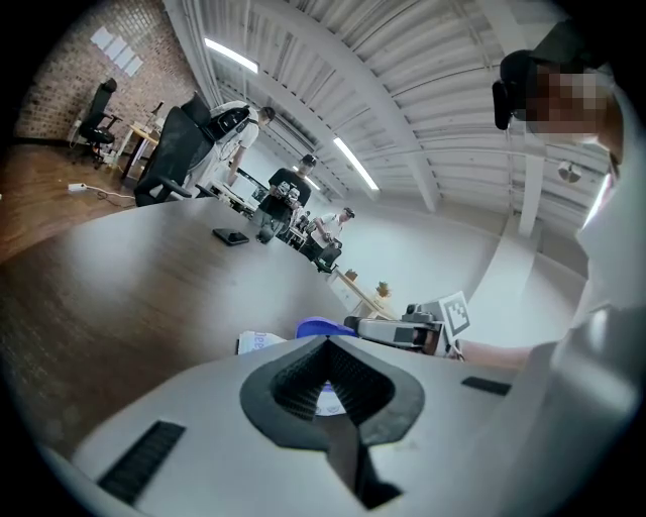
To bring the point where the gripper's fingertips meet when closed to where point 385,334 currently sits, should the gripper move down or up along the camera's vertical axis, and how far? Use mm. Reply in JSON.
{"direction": "down", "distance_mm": 42}

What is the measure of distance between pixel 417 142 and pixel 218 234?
2.670 meters

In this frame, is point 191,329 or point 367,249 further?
point 367,249

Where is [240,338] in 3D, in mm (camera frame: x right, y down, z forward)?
(-113, 105, 178)

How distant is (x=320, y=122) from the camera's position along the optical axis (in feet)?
8.375

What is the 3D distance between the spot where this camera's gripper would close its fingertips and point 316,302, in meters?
0.425

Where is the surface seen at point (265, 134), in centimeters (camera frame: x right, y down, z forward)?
(-205.0, -441.3, 426.4)

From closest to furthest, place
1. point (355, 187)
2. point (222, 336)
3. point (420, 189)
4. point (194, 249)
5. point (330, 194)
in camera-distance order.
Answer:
1. point (222, 336)
2. point (194, 249)
3. point (420, 189)
4. point (355, 187)
5. point (330, 194)

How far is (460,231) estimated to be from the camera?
78.91 inches

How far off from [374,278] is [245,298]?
294.6cm

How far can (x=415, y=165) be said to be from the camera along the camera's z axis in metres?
1.840

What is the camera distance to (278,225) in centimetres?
168.4

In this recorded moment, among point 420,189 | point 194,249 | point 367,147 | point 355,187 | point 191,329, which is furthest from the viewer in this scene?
point 355,187

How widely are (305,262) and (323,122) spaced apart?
10.806 ft

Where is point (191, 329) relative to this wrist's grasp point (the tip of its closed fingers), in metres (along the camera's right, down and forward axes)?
(-0.168, 0.030, 0.030)

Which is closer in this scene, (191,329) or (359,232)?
(191,329)

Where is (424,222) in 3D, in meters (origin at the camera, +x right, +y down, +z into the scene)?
(1.892, -0.727, 2.565)

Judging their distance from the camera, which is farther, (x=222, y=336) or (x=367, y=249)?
(x=367, y=249)

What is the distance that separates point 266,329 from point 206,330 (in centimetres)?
10.5

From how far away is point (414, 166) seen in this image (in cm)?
186.1

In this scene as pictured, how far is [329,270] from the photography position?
11.679 feet

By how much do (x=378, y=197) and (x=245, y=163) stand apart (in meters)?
4.636

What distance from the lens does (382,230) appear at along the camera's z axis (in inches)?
128.78

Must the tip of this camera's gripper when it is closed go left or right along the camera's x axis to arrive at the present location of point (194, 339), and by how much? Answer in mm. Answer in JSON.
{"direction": "left", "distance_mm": 159}

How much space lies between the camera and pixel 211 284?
234mm

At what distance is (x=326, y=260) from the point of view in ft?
12.622

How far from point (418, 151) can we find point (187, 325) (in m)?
2.410
